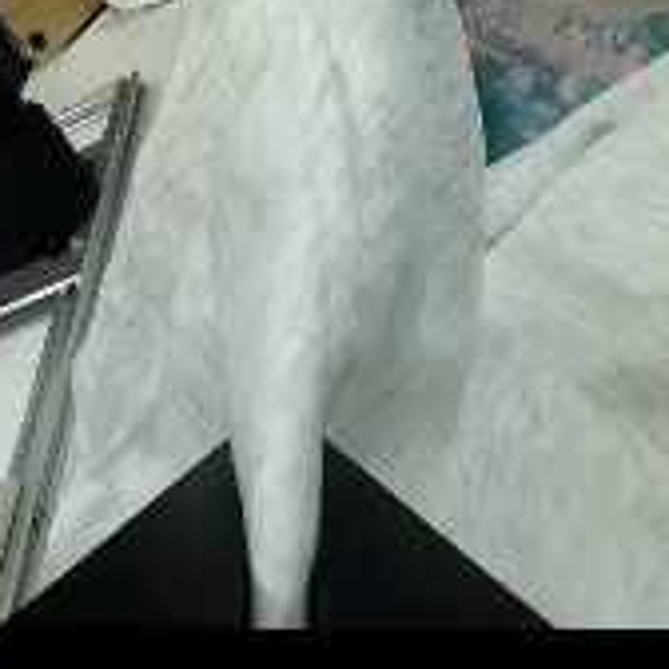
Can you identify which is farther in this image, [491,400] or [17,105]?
[17,105]

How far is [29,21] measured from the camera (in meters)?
1.025

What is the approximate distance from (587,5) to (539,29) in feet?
0.097

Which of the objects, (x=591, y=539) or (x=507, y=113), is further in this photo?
(x=507, y=113)

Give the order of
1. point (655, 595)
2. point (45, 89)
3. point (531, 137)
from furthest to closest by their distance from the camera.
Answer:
point (45, 89), point (531, 137), point (655, 595)

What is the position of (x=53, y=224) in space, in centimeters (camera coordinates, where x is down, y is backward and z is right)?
(-7.7, -62.9, -19.6)

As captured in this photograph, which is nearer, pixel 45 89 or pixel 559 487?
pixel 559 487

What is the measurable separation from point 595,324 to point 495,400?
4.8 centimetres

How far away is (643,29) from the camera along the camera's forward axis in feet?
1.690

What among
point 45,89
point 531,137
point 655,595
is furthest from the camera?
point 45,89

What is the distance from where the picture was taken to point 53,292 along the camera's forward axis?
0.598m

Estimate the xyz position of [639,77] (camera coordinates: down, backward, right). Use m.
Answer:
(-0.119, -0.435, 0.140)

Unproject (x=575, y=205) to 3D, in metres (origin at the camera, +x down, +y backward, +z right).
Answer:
(-0.056, -0.408, 0.105)

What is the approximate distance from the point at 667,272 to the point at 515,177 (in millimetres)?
90

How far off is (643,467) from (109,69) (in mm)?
736

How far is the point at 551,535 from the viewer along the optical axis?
0.998 feet

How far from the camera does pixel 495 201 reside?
1.406ft

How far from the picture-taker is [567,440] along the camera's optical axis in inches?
12.77

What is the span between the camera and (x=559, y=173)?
0.422 meters

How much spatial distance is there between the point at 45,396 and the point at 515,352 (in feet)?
0.946

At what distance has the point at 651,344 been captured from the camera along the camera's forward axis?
32.8 cm

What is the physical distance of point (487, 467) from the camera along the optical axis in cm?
33.0

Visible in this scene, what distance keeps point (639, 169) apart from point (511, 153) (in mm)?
90
